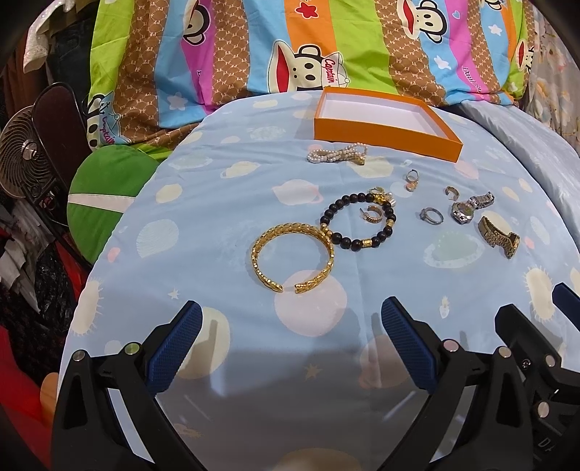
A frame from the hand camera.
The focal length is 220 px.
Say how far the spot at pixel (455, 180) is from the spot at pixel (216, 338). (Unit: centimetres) approximately 28.9cm
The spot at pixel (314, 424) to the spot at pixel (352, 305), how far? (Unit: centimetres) approximately 7.9cm
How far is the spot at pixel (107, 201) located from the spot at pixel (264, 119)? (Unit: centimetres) approximately 36.8cm
